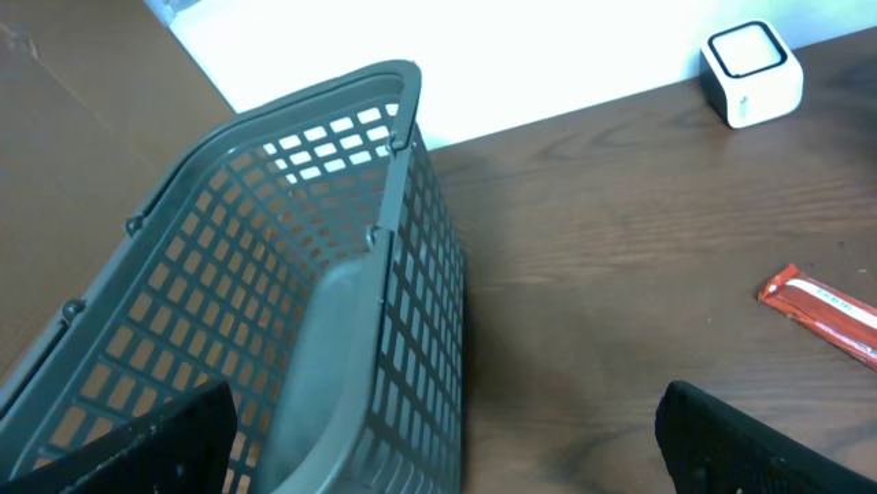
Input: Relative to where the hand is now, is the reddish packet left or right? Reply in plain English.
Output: Right.
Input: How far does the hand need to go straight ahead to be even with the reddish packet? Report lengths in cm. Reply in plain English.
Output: Something like 25.4 cm.
